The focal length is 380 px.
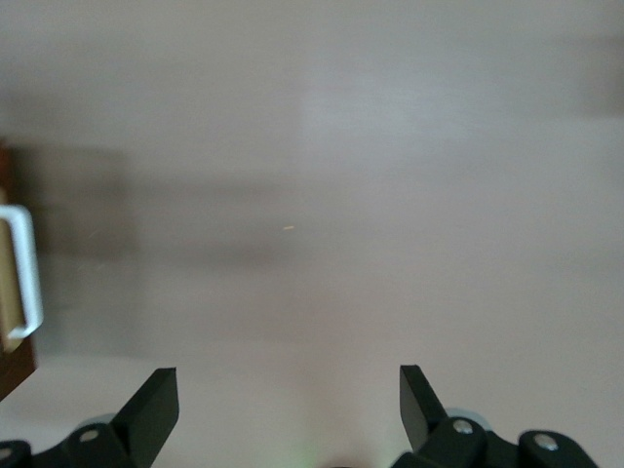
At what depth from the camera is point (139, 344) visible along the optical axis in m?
0.632

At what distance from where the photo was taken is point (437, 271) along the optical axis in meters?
0.587

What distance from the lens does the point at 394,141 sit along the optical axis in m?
0.544

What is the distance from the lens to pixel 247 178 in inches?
22.17

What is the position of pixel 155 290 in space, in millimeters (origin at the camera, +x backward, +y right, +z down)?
(-608, -257, 88)

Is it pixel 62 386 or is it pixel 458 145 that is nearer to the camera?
pixel 458 145

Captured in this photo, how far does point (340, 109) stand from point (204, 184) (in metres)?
0.230

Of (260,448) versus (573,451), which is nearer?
(573,451)

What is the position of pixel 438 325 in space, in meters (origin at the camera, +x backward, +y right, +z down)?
(-0.609, 0.200, 0.145)

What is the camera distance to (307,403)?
2.130ft

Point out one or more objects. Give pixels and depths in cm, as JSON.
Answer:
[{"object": "handle", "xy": [24, 273], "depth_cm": 46.1}]

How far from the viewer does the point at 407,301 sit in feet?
1.971

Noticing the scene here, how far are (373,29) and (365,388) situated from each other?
1.824ft

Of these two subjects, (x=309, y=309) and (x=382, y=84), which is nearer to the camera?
(x=382, y=84)

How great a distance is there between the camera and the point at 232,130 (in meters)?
0.547

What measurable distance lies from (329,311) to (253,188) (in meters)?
0.228

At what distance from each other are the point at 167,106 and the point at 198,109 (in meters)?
0.046

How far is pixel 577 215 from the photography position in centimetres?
56.1
